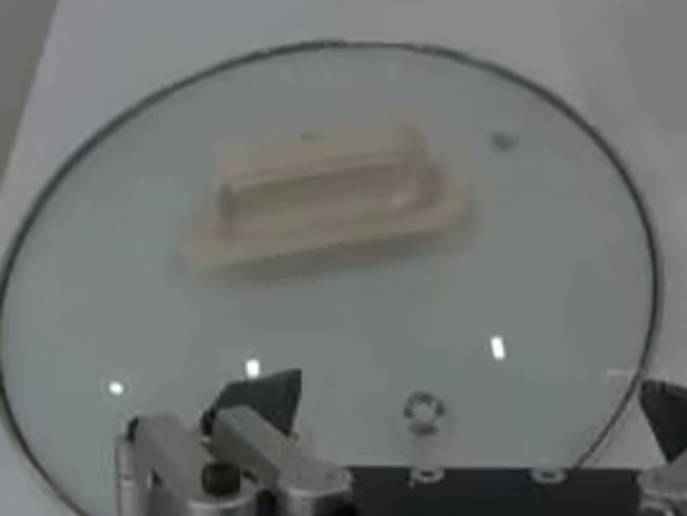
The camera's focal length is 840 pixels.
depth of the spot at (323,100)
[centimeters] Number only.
41.7
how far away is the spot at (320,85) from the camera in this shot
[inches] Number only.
16.7
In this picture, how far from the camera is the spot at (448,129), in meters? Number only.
0.400
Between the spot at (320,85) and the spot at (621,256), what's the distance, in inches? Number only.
6.9
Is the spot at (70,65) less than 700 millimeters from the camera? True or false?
True
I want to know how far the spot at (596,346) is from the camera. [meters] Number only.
0.322
